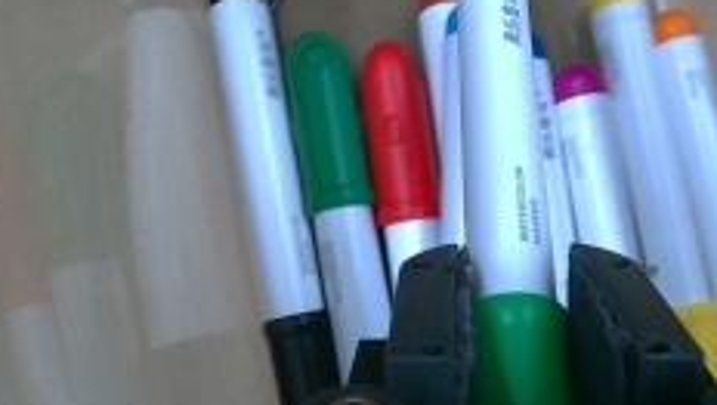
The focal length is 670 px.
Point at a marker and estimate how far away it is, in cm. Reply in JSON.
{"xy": [326, 119], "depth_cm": 16.7}
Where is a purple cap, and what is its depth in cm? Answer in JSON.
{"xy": [582, 81], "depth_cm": 17.8}
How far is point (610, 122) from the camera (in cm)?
17.7
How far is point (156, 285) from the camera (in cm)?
17.8
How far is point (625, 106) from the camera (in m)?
0.178
